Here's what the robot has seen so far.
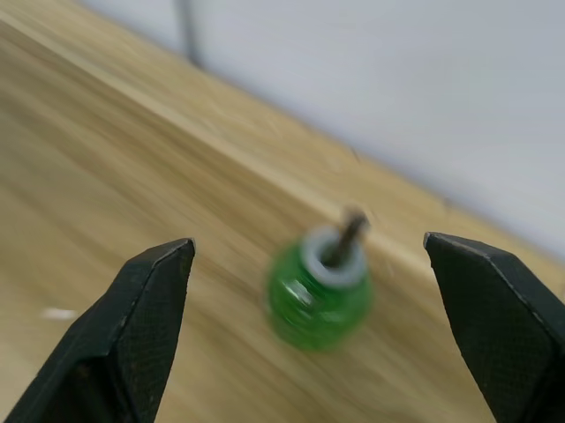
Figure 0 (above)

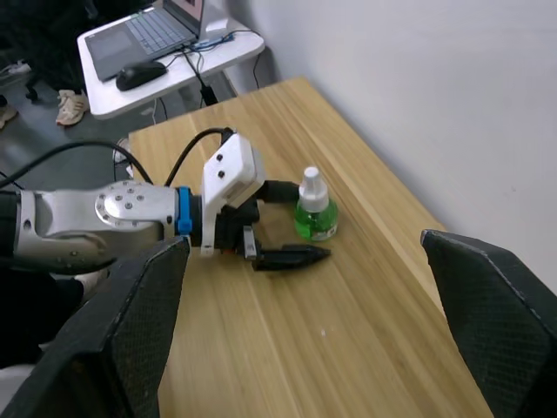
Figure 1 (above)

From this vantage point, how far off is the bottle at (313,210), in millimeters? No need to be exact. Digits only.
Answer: 325
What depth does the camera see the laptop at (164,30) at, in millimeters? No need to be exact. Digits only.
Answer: 862
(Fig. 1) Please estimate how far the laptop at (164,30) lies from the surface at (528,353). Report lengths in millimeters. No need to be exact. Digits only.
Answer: 996
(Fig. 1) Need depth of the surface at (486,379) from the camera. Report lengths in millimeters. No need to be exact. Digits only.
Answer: 75
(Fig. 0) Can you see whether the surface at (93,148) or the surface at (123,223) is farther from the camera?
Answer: surface at (93,148)
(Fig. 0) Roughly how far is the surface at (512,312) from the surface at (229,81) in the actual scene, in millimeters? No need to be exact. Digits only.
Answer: 251
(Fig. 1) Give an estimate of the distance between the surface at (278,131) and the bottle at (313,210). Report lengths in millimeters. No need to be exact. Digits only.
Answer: 197
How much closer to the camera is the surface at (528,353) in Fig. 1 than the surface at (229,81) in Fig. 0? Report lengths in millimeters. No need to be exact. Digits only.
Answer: 206
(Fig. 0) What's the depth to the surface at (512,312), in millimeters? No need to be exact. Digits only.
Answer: 66
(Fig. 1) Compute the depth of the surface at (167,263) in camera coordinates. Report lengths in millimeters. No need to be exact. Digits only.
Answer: 88
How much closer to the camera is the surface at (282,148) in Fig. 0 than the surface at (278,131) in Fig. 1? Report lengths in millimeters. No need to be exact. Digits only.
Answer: 252
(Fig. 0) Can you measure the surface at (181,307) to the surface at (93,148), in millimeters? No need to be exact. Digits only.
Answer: 157
